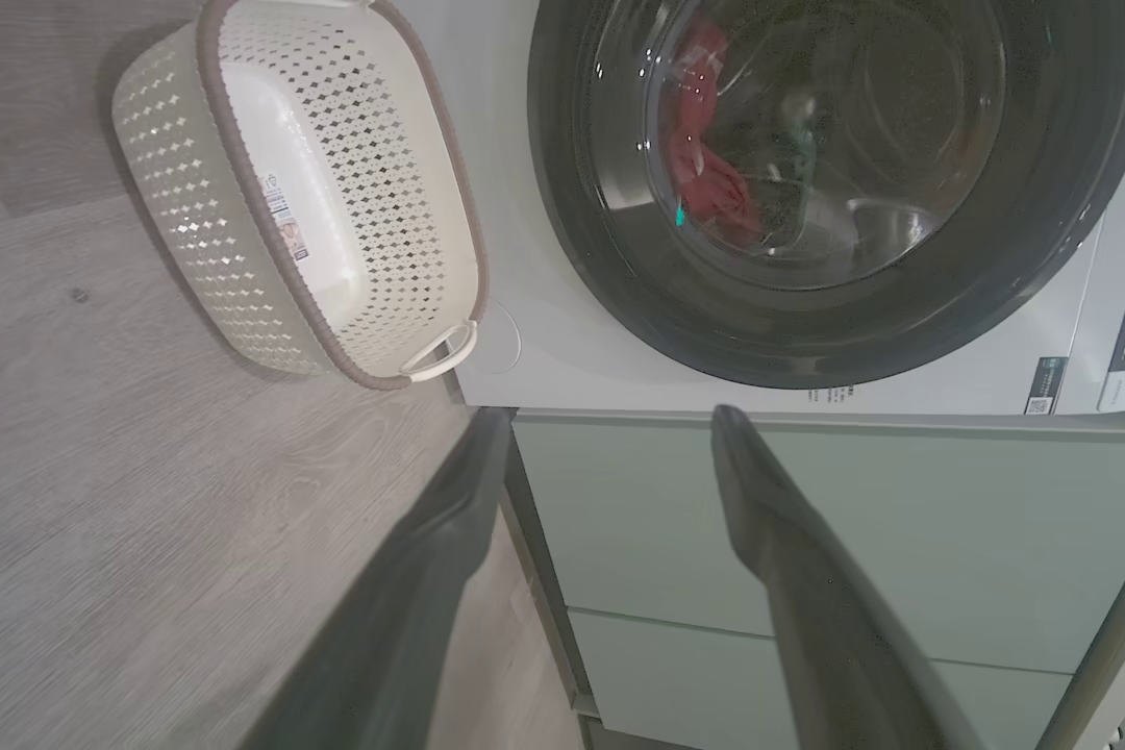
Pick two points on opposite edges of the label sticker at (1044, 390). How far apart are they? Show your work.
Physical size ≈ 6.5 cm
Opposite edges: (1037, 415), (1054, 357)
Apparent size = √((1054 - 1037)² + (415 - 357)²) = 60 px
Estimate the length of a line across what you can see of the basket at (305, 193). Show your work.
Physical size ≈ 26.7 cm
Opposite edges: (163, 238), (456, 147)
Apparent size = √((456 - 163)² + (238 - 147)²) = 307 px
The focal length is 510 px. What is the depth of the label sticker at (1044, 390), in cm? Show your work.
Depth = focal length × physical size / apparent size = 510 × 6.5 / 60 = 55.2 cm
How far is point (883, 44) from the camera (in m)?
0.465
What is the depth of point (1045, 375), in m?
0.514
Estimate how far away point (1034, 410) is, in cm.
53.4
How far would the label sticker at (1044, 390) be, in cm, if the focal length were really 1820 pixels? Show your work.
Depth = focal length × physical size / apparent size = 1820 × 6.5 / 60 = 197.2 cm
